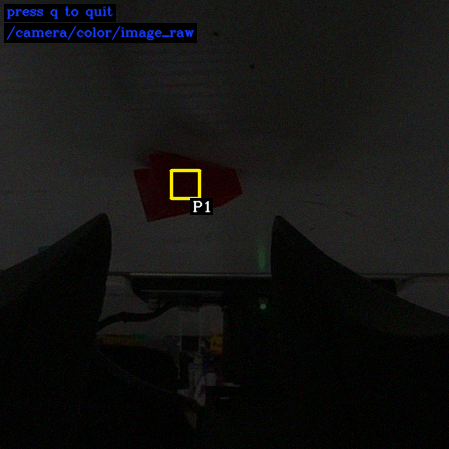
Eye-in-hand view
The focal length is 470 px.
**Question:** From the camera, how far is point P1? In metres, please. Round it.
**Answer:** Around 0.16 meters.

